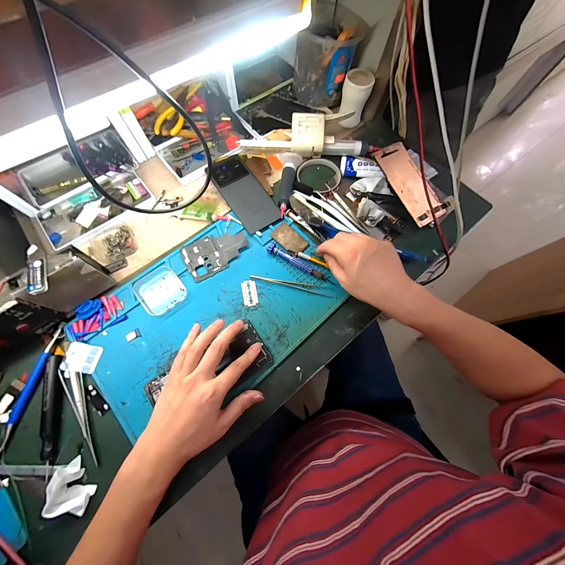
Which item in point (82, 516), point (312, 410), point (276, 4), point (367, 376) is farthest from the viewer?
point (312, 410)

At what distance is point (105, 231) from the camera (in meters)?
0.408

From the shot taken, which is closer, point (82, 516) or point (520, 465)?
point (520, 465)

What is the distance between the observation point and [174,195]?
1.459 ft

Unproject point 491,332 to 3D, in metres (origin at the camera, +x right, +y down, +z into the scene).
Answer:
(0.256, 0.061, 0.292)

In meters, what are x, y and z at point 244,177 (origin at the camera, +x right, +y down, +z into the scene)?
(-0.071, -0.197, 0.446)

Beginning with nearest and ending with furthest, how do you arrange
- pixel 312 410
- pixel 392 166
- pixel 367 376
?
pixel 392 166 → pixel 367 376 → pixel 312 410

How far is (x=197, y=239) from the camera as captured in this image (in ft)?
1.323

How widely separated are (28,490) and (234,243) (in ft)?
1.314

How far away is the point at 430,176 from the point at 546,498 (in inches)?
19.00

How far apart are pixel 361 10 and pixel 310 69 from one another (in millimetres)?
120

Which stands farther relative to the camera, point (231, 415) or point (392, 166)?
point (392, 166)

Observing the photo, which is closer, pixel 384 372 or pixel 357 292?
pixel 357 292

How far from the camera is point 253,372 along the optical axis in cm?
33.4

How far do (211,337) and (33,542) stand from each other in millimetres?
295

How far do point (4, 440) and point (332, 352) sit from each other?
0.440 m

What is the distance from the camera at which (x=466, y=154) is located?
6.791 feet

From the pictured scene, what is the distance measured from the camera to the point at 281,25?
24.6cm

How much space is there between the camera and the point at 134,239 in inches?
16.10

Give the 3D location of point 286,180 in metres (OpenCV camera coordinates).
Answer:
(0.007, -0.187, 0.437)

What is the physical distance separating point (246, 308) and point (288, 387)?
0.425ft

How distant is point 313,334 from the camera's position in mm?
362

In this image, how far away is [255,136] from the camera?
482 millimetres
